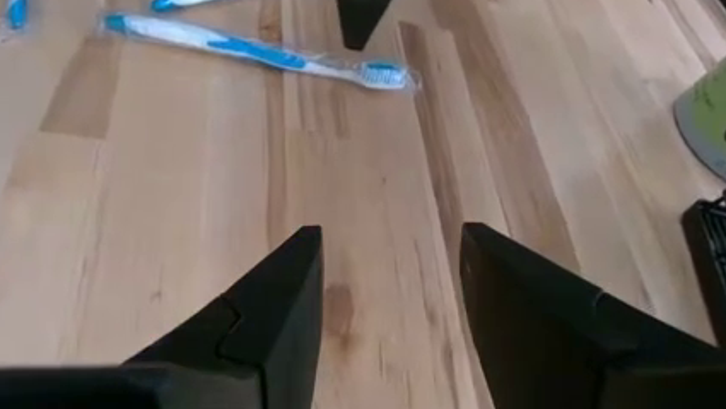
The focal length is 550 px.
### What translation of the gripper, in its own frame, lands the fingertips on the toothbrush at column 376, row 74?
right 7 mm, then down 23 mm, then forward 251 mm

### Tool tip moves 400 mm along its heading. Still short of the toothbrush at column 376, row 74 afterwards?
no

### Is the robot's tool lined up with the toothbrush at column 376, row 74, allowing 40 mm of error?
yes

